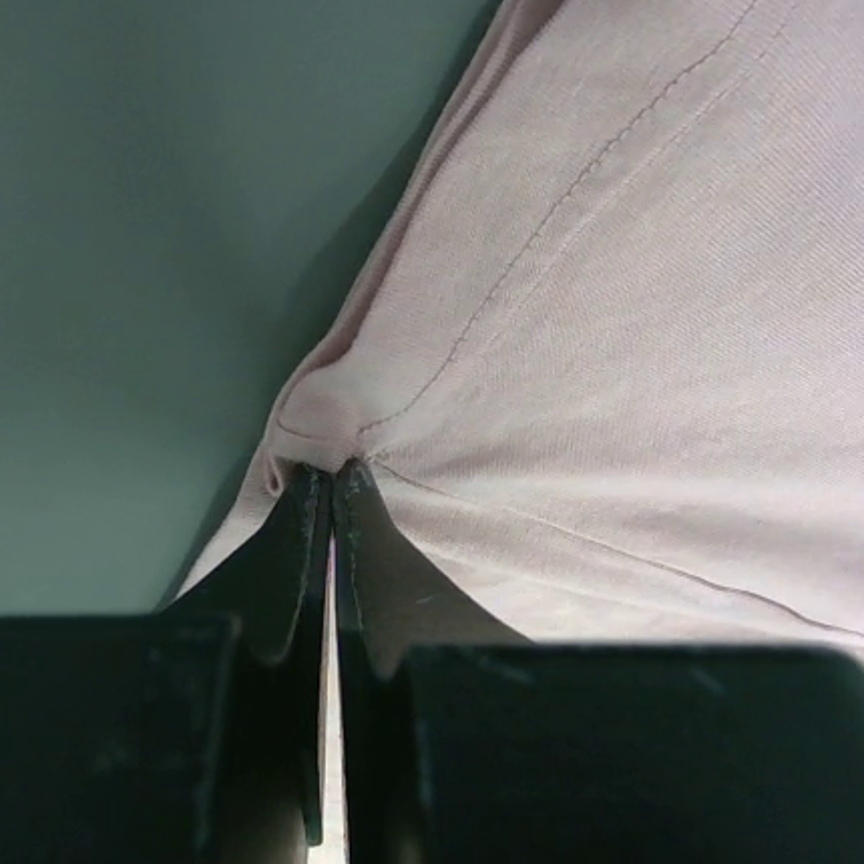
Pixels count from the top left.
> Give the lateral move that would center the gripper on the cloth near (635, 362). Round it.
right by 6 centimeters
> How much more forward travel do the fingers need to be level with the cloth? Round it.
about 2 centimeters
